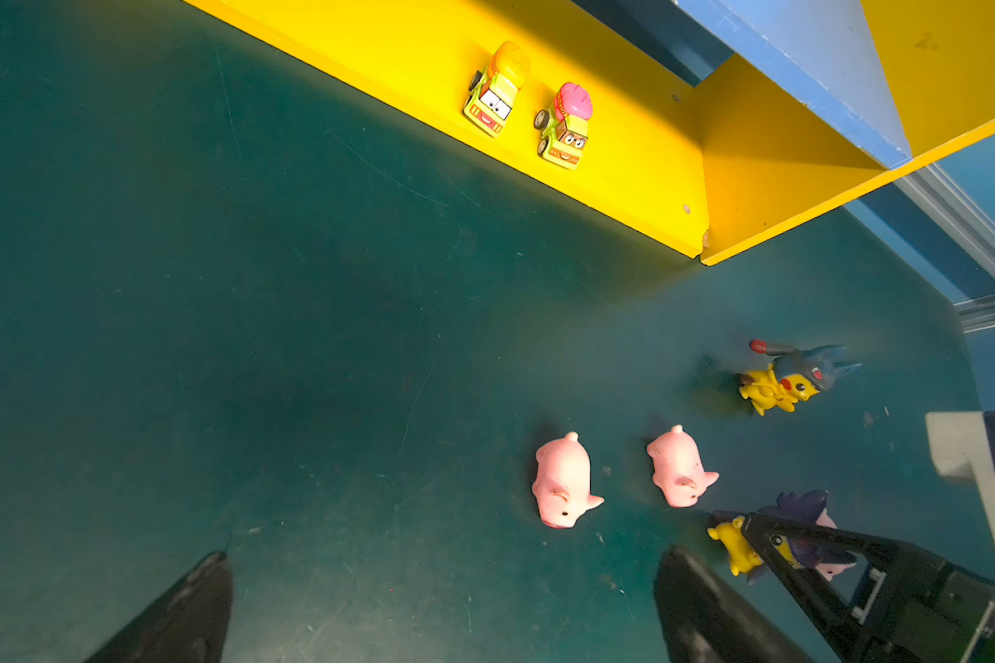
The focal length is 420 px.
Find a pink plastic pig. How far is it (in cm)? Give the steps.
Location: (564, 465)
Edge pixels: (533, 492), (589, 472)
Apparent size = √((589 − 533)² + (492 − 472)²) = 59 px
Real size ≈ 3.3 cm
Distance = focal length × real size / apparent size = 420 × 3.3 / 59 = 23.5 cm
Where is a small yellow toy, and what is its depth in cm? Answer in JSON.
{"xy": [744, 559], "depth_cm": 27.8}
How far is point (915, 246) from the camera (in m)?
0.57
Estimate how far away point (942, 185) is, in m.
0.47
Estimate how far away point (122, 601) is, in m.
0.16
